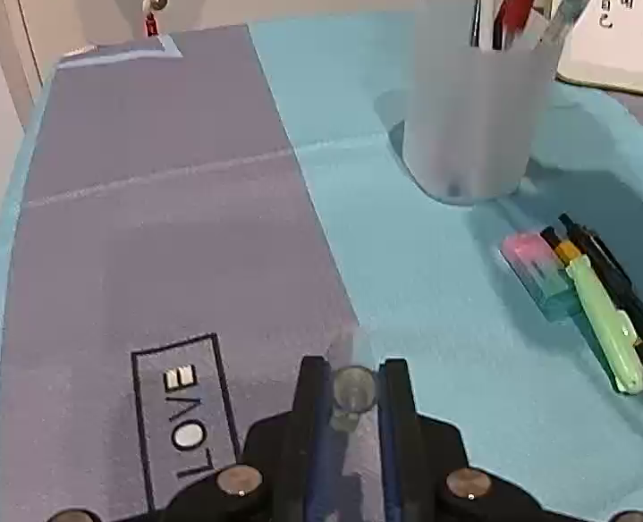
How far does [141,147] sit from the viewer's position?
32.1 centimetres

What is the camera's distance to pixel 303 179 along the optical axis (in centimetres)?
30.1

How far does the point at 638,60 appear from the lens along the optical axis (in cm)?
36.1

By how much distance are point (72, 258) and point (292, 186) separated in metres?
0.125

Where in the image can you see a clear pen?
(354, 391)

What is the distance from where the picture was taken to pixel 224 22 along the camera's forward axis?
0.637 m

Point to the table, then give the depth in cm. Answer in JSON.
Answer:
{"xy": [180, 208], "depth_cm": 28.6}

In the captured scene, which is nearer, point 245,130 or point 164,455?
point 164,455

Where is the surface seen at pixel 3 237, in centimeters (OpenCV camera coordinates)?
(-17.9, -1.1, 27.1)

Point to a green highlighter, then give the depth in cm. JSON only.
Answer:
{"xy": [609, 324], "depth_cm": 21.6}

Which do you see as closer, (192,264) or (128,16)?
(192,264)

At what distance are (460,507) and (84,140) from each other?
1.084 feet

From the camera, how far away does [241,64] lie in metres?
0.390

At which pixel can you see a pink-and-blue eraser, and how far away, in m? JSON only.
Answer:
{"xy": [533, 271], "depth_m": 0.245}

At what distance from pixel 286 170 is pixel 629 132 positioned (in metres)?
0.243

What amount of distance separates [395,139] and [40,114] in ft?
0.832

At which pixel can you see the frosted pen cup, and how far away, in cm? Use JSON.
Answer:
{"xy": [479, 128], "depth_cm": 25.0}

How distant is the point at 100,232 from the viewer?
273mm

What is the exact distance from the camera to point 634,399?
20.7 cm

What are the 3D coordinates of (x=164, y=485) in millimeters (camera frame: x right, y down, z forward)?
(-60, 84, 188)

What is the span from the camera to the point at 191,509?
0.070 meters

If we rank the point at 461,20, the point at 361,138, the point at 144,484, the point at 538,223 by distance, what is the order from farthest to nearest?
the point at 361,138 > the point at 538,223 > the point at 461,20 > the point at 144,484
